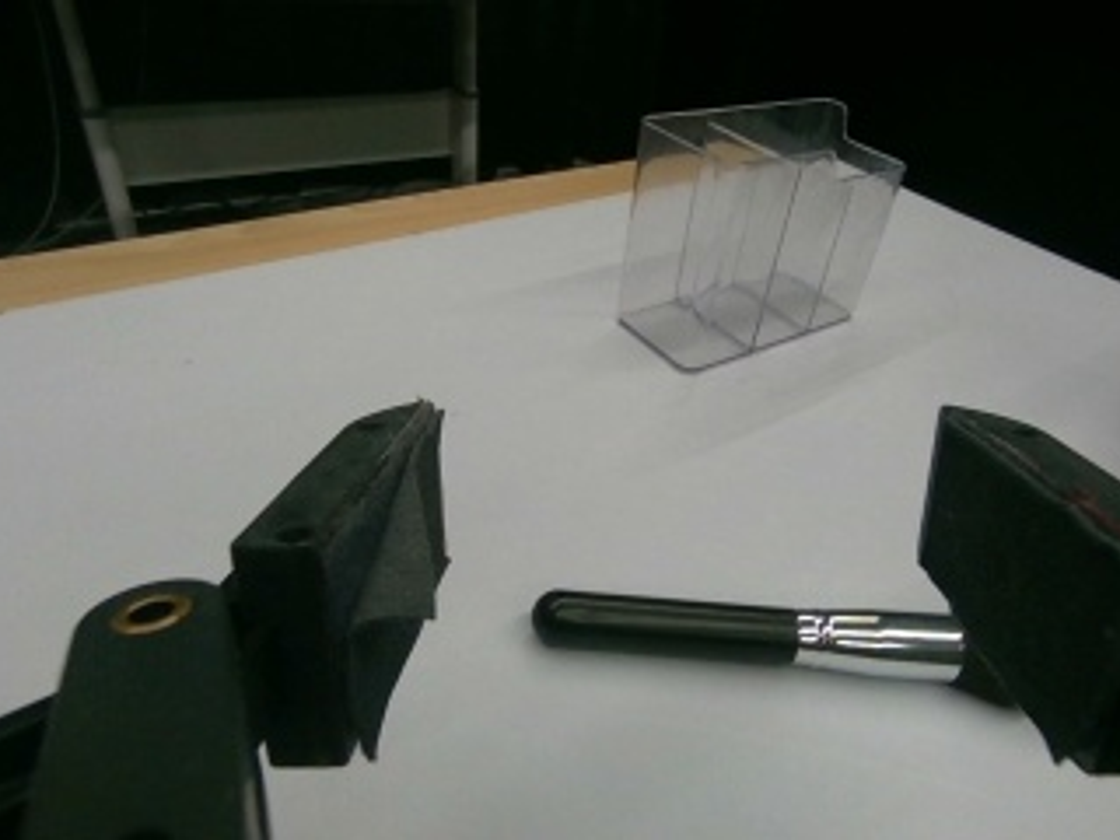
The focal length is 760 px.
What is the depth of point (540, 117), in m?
1.861
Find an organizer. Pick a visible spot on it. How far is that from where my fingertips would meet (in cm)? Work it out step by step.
Where the fingertips would meet: at (674, 471), depth ≈ 11.4 cm
Organizer: at (764, 194), depth ≈ 31.5 cm
Forward = object depth - fingertip depth = 31.5 - 11.4 = 20.1 cm
Right of the fingertips ≈ 5.5 cm
Down from the fingertips ≈ -10.2 cm
Total distance = √(forward² + right² + down²) = √(20.1² + 5.5² + (-10.2)²) = 23.2 cm
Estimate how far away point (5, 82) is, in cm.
129.2
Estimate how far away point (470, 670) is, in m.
0.222
